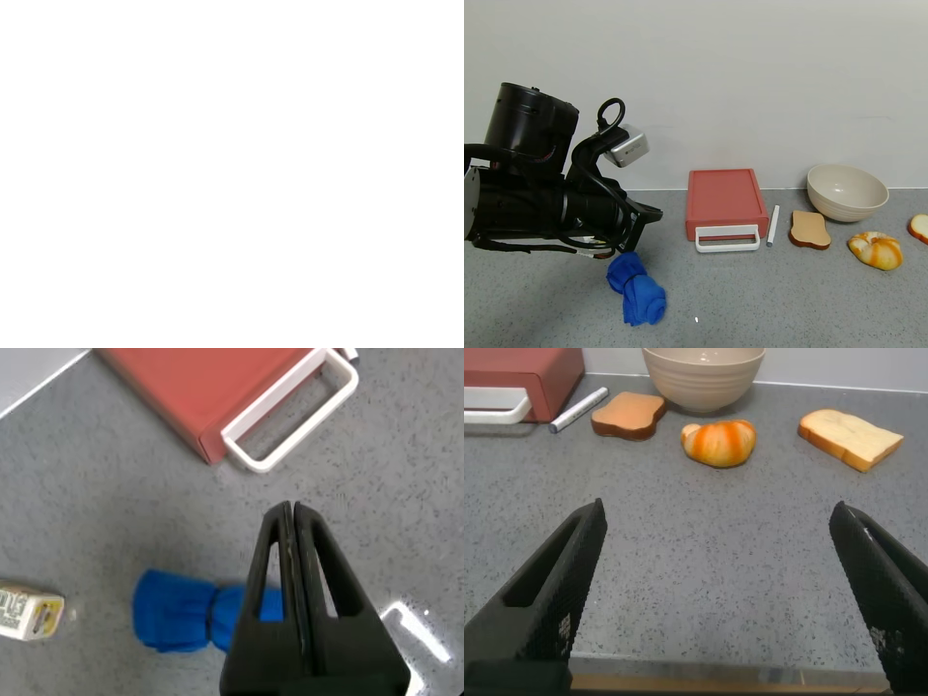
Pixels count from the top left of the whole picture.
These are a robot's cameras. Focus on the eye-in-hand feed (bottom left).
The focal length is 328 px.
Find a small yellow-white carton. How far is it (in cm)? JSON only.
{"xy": [5, 609], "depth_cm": 29.8}
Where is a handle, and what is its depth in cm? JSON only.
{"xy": [291, 414], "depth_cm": 37.2}
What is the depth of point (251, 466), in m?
0.317
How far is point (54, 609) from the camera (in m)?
0.325
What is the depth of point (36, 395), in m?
0.386
